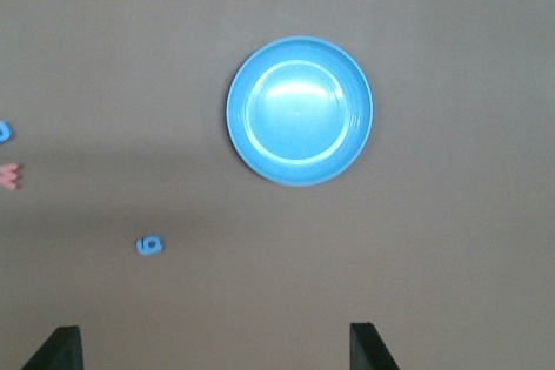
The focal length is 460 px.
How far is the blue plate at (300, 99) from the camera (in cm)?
61.2
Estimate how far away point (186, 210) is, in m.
0.64
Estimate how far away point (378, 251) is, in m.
0.67
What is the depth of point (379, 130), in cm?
64.1
